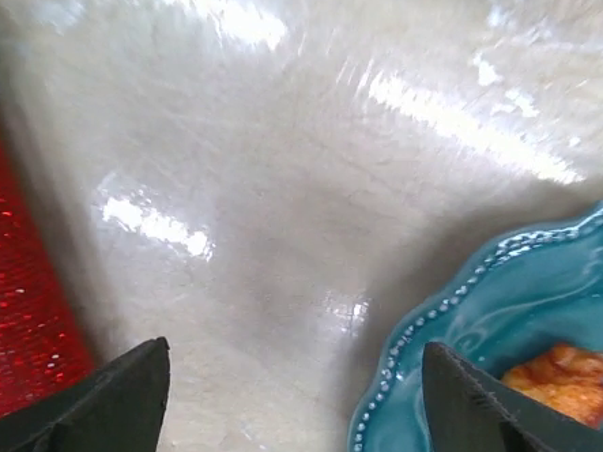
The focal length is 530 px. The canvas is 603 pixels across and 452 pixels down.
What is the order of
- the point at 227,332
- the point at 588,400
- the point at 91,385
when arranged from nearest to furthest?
the point at 91,385, the point at 588,400, the point at 227,332

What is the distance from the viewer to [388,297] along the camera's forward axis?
7.92 inches

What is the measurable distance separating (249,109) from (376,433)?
0.412 ft

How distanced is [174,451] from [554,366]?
15.3 cm

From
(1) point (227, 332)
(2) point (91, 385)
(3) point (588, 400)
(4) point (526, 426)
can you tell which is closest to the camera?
(4) point (526, 426)

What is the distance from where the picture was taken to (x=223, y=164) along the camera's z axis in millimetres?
194

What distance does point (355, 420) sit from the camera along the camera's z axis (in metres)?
0.187

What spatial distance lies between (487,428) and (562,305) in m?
0.116

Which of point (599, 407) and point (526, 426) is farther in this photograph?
point (599, 407)

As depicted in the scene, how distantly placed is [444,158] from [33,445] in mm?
156

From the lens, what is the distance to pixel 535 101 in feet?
0.610

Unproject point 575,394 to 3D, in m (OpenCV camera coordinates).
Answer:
(0.093, 0.057, 0.172)

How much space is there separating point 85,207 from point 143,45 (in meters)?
0.062

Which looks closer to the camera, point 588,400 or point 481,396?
point 481,396

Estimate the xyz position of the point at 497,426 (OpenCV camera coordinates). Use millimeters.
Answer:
(32, 33, 84)

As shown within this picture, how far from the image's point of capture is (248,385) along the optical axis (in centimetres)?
21.0

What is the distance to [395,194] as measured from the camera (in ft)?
0.636

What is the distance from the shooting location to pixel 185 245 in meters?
0.200

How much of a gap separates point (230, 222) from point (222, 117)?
0.037 m

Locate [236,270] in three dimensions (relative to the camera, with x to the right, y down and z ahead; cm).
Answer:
(-2.5, 1.7, 20.1)

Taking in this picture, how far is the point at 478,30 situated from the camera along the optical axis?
18.3cm

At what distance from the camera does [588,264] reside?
0.571 ft
